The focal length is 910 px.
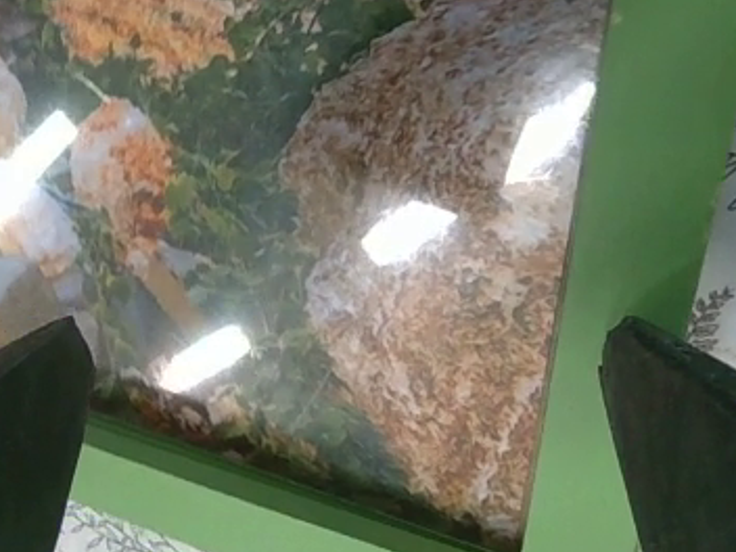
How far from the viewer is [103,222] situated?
0.210 m

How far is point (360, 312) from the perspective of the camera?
0.623 ft

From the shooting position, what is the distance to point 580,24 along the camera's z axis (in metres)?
0.148

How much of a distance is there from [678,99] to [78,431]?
0.105 m

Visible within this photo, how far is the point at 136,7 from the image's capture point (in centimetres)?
18.1

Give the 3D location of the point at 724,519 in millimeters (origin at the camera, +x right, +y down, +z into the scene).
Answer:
(40, 27, 103)

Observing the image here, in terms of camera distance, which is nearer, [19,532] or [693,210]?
[19,532]

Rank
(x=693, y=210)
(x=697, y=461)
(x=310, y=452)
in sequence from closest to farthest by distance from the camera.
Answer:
(x=697, y=461) → (x=693, y=210) → (x=310, y=452)

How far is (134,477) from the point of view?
0.740 ft

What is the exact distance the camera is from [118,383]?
22.9cm

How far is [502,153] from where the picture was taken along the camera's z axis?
163 mm

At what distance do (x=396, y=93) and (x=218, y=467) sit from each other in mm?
106

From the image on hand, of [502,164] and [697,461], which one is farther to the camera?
[502,164]

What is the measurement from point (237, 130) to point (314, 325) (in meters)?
0.045

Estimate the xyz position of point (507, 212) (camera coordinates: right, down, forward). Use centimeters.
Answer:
(2.6, -1.2, 16.7)

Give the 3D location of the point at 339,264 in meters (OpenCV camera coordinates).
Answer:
(-0.006, -0.003, 0.187)

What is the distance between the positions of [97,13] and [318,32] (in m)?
0.052

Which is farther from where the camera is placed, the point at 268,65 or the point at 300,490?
the point at 300,490

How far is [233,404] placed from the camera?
0.216 m

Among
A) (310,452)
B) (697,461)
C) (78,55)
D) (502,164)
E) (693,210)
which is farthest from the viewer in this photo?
(310,452)

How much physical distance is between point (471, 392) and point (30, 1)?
12.6 centimetres

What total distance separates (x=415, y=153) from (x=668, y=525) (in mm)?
80

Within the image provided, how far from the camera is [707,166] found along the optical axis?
137mm
